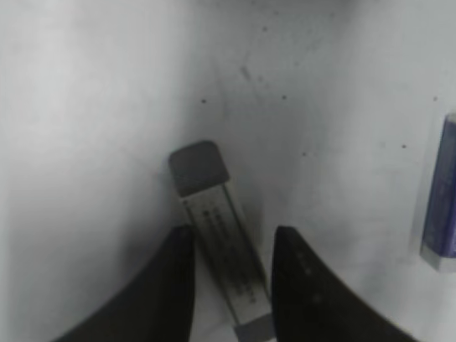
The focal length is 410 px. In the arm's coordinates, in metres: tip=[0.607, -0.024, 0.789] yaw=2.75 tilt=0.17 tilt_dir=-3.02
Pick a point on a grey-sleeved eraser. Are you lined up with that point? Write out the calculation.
Grey-sleeved eraser: pixel (220, 241)
Going straight down, the gripper lands at: (230, 253)
Offset right in the picture ≈ -0.002 m
Offset up in the picture ≈ 0.003 m
Picture right, in the arm's axes = (cos(yaw), sin(yaw)) = (cos(2.75), sin(2.75)) = (-0.924, 0.382)
Picture up, in the arm's axes = (-sin(yaw), cos(yaw)) = (-0.382, -0.924)
Move = offset right * picture right + offset up * picture up = -0.002 * (-0.924, 0.382) + 0.003 * (-0.382, -0.924) = (0.001, -0.004) m
Target = tip + move = (0.607, -0.024) + (0.001, -0.004) = (0.608, -0.028) m
Distance to move = sqrt(0.001^2 + (-0.004)^2) = 0.004 m
Lined up (within 0.02 m)? 0.004 < 0.02, so yes
